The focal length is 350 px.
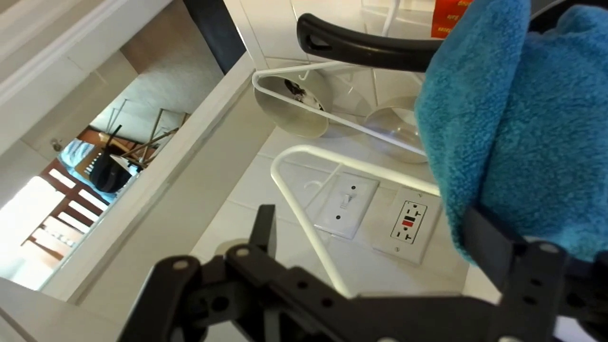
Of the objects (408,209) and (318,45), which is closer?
(318,45)

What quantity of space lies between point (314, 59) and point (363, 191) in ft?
0.780

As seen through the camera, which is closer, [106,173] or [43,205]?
[106,173]

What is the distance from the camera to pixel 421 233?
1.662 feet

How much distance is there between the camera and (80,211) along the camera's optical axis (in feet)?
15.271

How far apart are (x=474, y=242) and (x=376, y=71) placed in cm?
44.1

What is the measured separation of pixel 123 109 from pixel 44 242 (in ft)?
6.726

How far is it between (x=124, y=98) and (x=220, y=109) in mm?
3829

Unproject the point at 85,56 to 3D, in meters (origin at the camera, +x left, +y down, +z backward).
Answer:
(0.902, -0.479, -1.422)

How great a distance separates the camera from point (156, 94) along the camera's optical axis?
356.2 cm

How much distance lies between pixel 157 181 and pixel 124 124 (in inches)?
162.12

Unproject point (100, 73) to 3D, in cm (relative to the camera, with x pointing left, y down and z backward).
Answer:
(180.7, -87.6, -306.1)

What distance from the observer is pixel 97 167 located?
414.2cm

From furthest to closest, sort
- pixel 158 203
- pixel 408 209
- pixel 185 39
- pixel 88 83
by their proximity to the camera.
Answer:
1. pixel 88 83
2. pixel 185 39
3. pixel 158 203
4. pixel 408 209

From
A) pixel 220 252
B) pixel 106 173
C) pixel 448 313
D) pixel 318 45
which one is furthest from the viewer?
pixel 106 173

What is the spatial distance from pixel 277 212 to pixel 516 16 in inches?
19.92

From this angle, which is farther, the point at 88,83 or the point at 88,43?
the point at 88,83

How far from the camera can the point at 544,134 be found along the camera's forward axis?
133 mm

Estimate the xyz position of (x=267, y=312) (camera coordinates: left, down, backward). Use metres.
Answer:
(0.011, 0.038, -0.095)

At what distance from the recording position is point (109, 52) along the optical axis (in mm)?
1521

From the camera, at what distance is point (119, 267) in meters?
0.630

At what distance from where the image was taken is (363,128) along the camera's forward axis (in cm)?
55.7

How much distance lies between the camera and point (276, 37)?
1.963 ft
